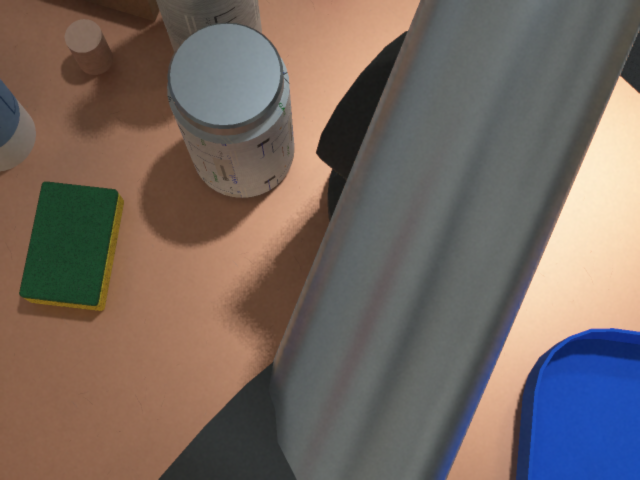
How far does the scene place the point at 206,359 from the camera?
673mm

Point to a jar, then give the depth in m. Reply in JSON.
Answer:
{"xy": [233, 108], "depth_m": 0.571}

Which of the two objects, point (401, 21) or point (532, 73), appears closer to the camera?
point (532, 73)

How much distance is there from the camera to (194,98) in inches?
22.55

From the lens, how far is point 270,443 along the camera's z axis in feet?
1.068

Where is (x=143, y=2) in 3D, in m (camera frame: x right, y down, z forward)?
(-0.142, -0.192, 0.717)

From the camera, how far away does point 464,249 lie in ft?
1.015

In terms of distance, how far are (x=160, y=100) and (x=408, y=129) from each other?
17.60 inches

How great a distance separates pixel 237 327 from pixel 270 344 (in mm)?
29

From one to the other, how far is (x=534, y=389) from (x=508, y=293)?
33.0 cm

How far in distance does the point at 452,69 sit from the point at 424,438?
0.132 meters

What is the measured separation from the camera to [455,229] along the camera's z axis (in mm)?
309

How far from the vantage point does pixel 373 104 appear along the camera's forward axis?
536 mm

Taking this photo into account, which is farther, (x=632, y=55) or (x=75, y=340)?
(x=632, y=55)

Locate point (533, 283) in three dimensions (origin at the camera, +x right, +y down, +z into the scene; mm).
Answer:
(165, 34, 687)

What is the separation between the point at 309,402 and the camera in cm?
32.2

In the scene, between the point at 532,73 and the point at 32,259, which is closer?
the point at 532,73

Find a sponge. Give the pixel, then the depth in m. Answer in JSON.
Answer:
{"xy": [72, 246], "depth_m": 0.668}

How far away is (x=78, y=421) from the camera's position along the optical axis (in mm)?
661
